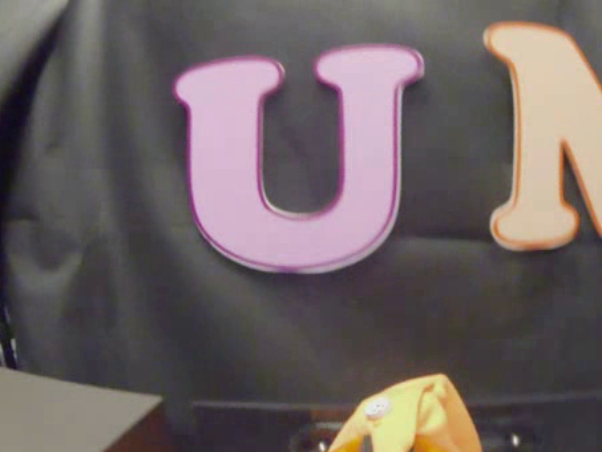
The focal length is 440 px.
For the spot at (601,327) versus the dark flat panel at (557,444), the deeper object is the spot at (601,327).
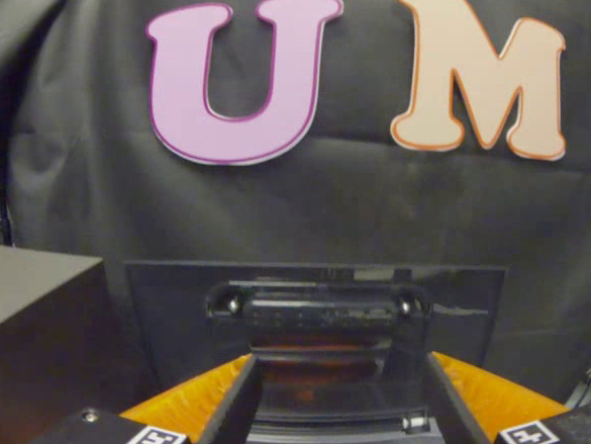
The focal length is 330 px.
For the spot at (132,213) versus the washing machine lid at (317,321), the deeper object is the spot at (132,213).
